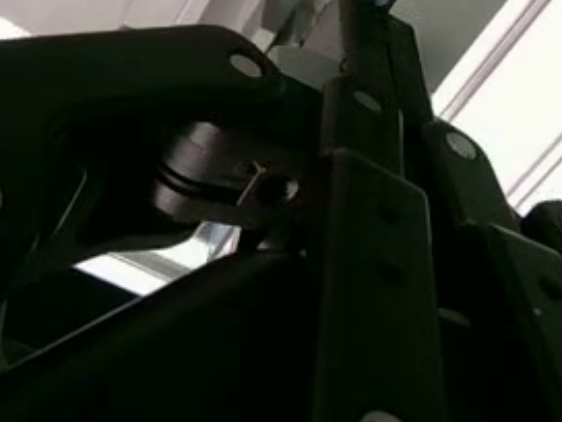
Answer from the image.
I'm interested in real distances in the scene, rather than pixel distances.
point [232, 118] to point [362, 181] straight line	0.8 inches.
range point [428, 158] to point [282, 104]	0.9 inches.
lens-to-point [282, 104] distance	4.5 inches.
